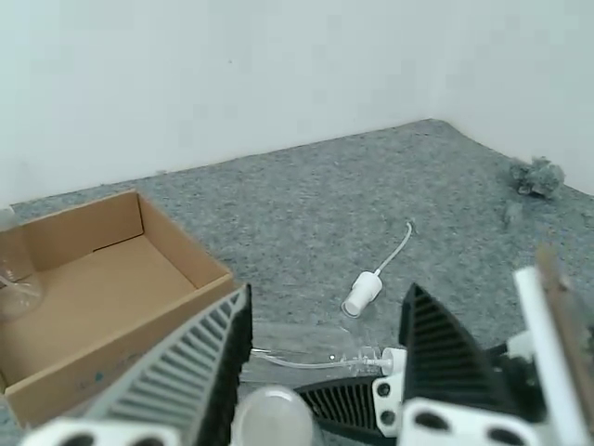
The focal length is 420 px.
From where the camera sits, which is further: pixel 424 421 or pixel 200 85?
pixel 200 85

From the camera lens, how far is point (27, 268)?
43.0 cm

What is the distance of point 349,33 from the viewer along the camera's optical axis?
0.691 metres

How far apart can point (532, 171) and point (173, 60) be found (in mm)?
594

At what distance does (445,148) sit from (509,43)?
215 millimetres

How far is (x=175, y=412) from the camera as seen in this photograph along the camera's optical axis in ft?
0.267

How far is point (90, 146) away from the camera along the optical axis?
584mm

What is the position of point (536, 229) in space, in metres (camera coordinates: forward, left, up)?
(0.629, -0.360, -0.006)

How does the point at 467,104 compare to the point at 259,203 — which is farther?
the point at 467,104

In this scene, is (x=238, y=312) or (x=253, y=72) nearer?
(x=238, y=312)

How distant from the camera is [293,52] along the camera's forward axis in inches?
25.83

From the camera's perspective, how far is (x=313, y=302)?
0.490 meters

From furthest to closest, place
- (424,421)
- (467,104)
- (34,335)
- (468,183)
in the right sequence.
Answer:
(467,104) > (468,183) > (34,335) > (424,421)

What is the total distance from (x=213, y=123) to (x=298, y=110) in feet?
0.517

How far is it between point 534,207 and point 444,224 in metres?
0.178

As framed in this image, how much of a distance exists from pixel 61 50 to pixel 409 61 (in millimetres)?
594

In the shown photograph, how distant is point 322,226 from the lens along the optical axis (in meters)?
0.588

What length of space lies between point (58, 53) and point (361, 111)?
0.519m

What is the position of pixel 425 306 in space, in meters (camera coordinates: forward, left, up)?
(0.115, -0.035, -0.022)

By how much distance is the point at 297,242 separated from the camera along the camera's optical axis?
1.837ft

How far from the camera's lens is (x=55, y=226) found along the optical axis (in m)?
0.456

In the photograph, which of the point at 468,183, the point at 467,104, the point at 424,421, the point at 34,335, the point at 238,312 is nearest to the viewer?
the point at 424,421

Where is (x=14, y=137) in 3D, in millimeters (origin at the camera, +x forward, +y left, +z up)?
(526, 354, 112)
